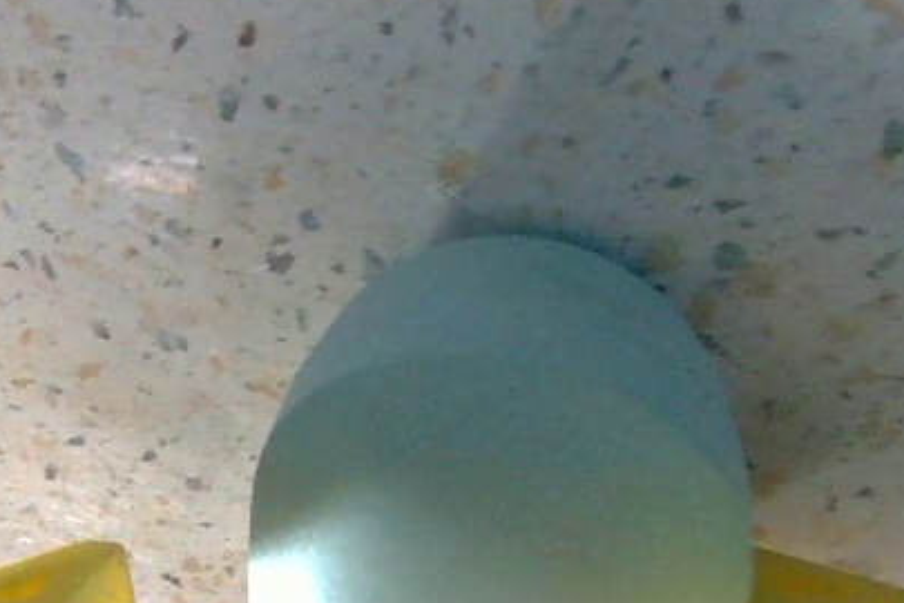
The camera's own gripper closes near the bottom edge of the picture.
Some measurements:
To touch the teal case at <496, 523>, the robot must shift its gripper 0.7 cm to the right, 2.5 cm up and 1.8 cm back.
